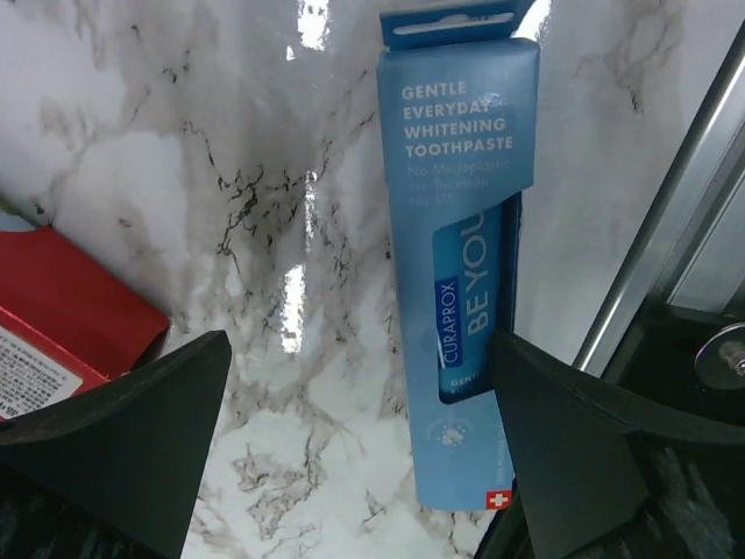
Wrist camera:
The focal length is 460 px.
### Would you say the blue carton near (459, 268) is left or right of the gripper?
right

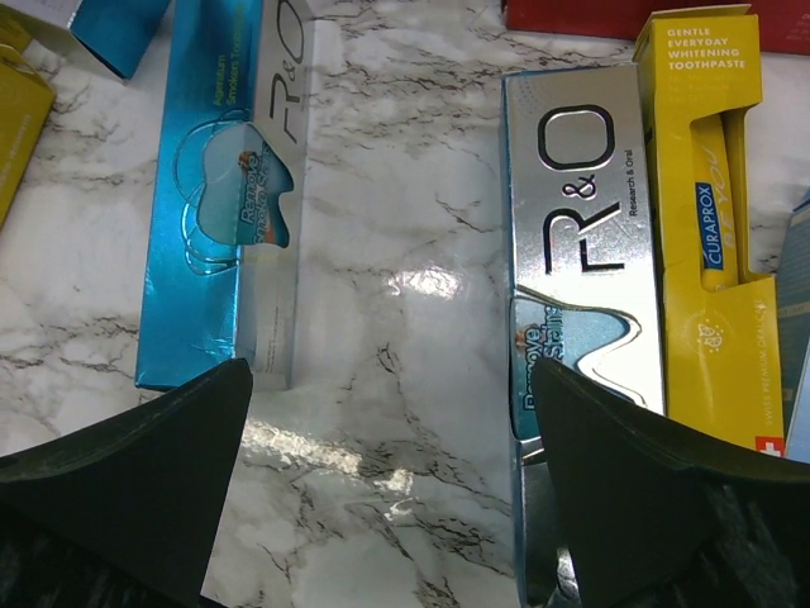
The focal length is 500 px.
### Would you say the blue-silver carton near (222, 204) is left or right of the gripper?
left

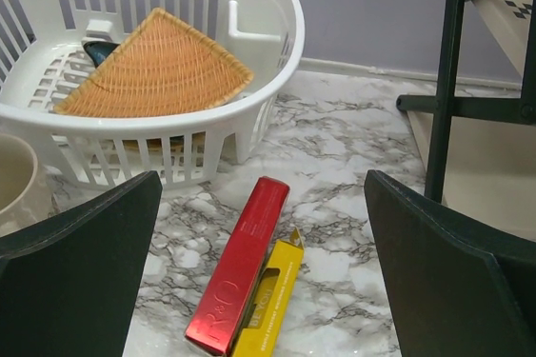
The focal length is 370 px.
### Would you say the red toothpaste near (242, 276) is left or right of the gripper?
left

